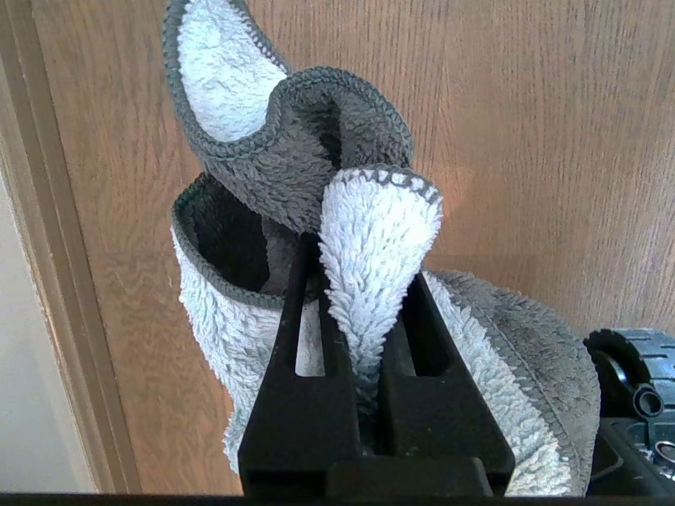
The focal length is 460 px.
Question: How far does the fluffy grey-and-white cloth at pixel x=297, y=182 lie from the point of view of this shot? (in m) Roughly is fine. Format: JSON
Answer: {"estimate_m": 0.12}

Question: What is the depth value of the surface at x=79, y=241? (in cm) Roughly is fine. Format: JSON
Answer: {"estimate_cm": 46}

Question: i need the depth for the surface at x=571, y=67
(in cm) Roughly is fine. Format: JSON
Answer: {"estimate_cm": 44}

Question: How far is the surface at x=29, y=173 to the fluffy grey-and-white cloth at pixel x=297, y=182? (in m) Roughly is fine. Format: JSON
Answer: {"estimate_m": 0.37}

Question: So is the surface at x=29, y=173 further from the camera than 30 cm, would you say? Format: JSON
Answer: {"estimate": true}

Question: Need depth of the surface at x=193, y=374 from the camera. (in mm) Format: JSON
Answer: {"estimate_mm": 555}

